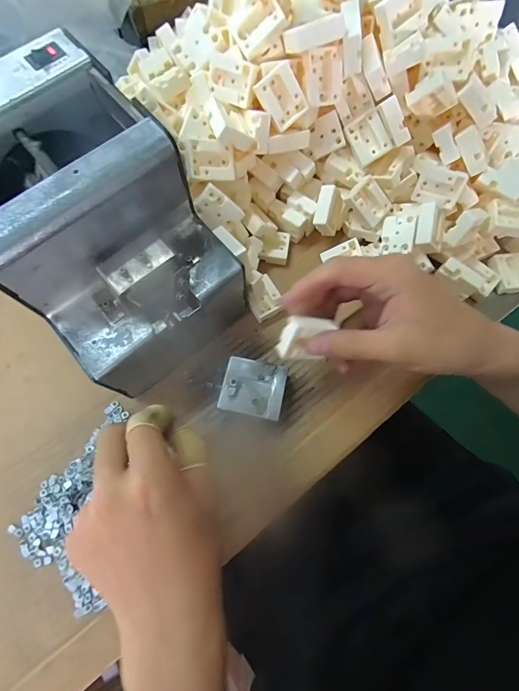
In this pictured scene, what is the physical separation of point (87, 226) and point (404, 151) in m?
0.261

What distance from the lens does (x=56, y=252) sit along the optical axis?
7.65 inches

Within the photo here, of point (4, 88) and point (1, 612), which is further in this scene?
point (1, 612)

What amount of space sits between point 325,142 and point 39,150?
0.216 m

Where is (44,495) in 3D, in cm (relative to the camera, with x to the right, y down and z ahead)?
(-16.3, 11.4, 26.6)

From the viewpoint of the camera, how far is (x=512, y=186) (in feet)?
0.945

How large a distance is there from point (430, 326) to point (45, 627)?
13.08 inches

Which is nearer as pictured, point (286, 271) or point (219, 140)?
point (219, 140)

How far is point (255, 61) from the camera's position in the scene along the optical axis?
259mm

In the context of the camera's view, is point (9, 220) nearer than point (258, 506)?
Yes

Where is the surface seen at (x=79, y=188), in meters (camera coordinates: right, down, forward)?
(-0.095, -0.082, 0.183)

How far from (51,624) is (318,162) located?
42.2 cm

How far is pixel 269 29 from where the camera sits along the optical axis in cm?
24.5

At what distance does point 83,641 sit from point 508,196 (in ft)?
1.538

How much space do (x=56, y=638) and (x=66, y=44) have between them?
15.33 inches

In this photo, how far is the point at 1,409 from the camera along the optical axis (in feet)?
0.947

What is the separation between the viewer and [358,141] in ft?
0.950

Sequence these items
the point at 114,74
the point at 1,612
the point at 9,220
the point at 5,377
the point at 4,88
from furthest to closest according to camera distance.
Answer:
the point at 114,74 → the point at 5,377 → the point at 1,612 → the point at 4,88 → the point at 9,220

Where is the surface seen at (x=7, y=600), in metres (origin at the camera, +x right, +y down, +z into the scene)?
(-0.180, 0.182, 0.249)

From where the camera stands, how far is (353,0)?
24.8cm

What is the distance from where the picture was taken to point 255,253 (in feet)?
0.989

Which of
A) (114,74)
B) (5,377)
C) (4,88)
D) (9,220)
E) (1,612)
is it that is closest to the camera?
(9,220)

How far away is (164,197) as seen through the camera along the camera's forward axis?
221 millimetres
